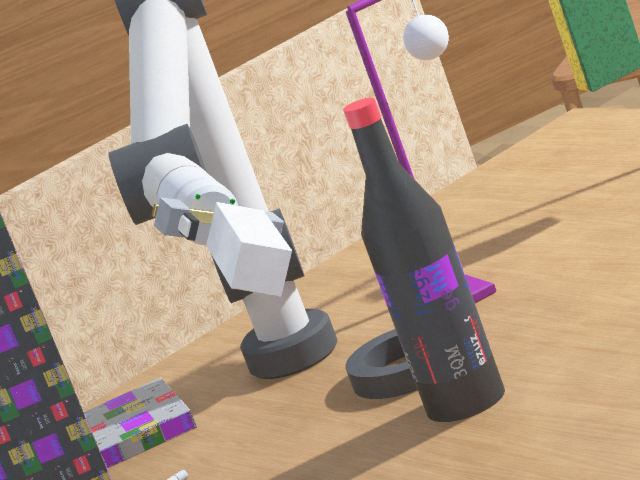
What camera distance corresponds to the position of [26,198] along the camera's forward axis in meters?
2.661

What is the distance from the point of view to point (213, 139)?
227.7 centimetres

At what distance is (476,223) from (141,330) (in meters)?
0.462

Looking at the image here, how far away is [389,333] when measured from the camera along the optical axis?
226.3 cm

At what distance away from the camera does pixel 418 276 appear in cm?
202.2

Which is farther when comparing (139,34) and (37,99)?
(37,99)

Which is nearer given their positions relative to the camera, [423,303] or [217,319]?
[423,303]

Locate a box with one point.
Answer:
[138,421]

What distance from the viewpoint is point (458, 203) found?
264.6 cm

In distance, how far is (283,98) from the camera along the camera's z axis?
9.422 ft

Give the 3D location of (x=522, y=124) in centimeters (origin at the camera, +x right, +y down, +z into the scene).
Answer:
(46.6, -26.6, 523.9)

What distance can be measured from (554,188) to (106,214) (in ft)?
1.782

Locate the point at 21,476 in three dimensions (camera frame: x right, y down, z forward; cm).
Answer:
(-28.5, 22.6, 217.2)

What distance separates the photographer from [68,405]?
2.165 metres

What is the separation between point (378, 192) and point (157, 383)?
459 mm

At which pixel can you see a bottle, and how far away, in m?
[422, 280], 2.024 m

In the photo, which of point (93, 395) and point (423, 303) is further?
point (93, 395)

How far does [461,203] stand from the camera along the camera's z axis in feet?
8.669

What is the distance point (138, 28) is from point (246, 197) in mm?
203
